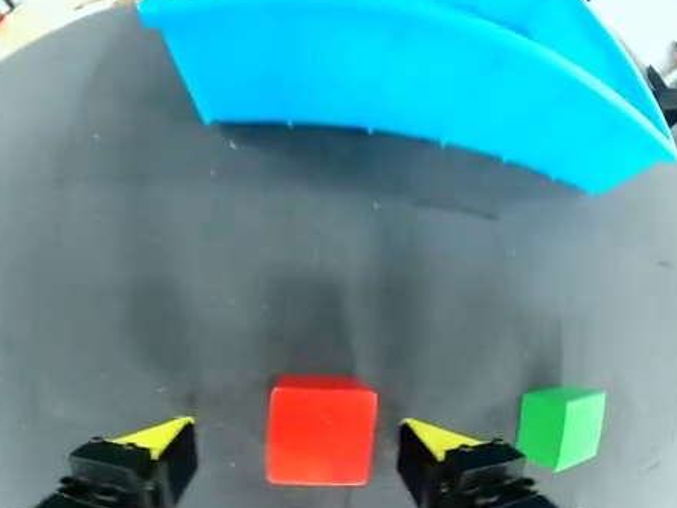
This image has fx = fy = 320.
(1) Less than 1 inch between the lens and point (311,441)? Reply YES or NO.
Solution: NO.
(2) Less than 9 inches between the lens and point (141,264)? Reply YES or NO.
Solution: YES.
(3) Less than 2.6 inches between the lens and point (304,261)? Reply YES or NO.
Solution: NO.
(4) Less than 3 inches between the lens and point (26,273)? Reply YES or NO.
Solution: NO.
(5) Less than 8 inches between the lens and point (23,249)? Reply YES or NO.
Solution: YES.
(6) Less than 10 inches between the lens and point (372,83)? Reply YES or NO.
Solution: YES.
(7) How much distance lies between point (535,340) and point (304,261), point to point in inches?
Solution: 4.3
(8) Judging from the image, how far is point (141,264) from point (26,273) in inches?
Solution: 2.7
